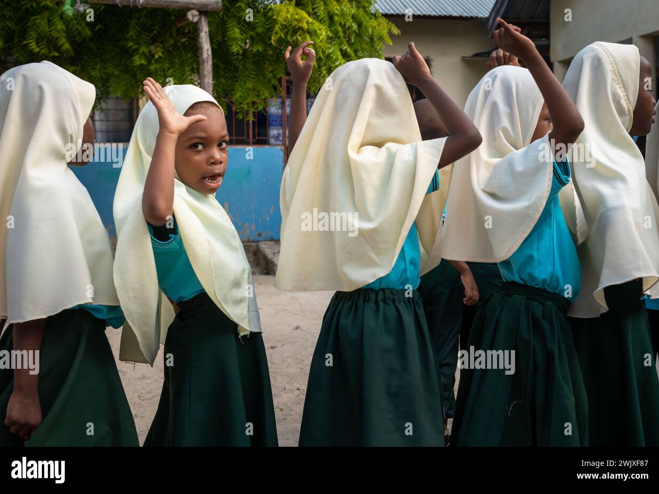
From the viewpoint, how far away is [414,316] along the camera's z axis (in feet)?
7.73

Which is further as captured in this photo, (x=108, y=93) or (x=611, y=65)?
(x=108, y=93)

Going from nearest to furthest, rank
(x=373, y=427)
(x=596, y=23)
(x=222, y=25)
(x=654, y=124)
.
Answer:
(x=373, y=427), (x=654, y=124), (x=222, y=25), (x=596, y=23)

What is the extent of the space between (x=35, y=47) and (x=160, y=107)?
595 cm

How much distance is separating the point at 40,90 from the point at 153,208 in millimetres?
562

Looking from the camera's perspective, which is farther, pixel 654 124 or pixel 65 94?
pixel 654 124

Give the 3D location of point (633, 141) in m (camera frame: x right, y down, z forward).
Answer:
(1.10, -0.38, 2.52)

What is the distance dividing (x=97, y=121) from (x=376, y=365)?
28.1 feet

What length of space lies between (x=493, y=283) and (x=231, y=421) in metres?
1.56

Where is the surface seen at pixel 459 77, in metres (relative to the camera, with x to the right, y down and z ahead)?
(2.29, -2.99, 12.21)

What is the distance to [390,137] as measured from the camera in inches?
92.8

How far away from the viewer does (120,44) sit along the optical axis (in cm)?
784

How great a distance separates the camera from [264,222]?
10.2m

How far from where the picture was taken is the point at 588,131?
2.48 meters

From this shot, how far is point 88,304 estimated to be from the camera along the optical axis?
2242 millimetres

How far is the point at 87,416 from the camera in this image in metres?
2.20

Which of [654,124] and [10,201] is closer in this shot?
[10,201]

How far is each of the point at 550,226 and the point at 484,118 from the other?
0.63 metres

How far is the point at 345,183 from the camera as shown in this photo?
234 cm

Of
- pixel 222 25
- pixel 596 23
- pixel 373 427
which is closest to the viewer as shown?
pixel 373 427

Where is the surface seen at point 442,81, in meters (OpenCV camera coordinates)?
(1.98, -2.90, 12.16)

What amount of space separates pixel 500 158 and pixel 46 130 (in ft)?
5.52

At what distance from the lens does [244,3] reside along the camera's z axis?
749cm
